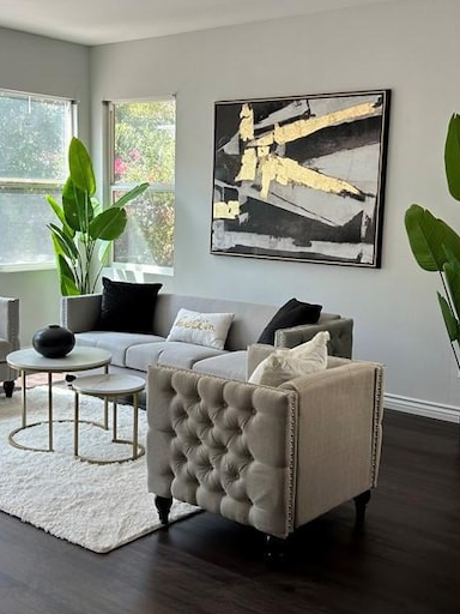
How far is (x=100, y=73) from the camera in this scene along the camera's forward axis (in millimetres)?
7247

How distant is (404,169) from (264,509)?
3.10 m

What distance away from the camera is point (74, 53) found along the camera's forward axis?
717cm

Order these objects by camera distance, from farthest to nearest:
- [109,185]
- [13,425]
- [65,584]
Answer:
1. [109,185]
2. [13,425]
3. [65,584]

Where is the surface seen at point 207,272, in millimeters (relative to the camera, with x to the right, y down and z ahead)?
(-190, -291, 6661)

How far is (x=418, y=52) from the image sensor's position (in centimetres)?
531

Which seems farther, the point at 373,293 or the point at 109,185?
the point at 109,185

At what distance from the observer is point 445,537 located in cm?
351

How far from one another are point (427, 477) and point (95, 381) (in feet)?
6.20

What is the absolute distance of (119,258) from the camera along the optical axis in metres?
7.36

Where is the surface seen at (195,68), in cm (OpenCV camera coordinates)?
(-29, -199, 655)

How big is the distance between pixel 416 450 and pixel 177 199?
10.3 feet

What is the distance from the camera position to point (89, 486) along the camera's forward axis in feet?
12.9

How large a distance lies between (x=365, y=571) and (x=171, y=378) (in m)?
1.11

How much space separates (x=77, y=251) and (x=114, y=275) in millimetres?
638

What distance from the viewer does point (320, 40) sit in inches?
227

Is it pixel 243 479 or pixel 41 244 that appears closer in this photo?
pixel 243 479

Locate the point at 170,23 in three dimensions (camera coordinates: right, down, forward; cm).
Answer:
(-47, -225, 620)

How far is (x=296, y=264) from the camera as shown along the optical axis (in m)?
6.07

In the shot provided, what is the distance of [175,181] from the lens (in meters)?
6.81

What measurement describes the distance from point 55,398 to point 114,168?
261 centimetres

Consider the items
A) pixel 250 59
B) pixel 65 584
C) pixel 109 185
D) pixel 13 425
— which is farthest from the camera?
pixel 109 185

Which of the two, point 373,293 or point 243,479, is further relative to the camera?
point 373,293
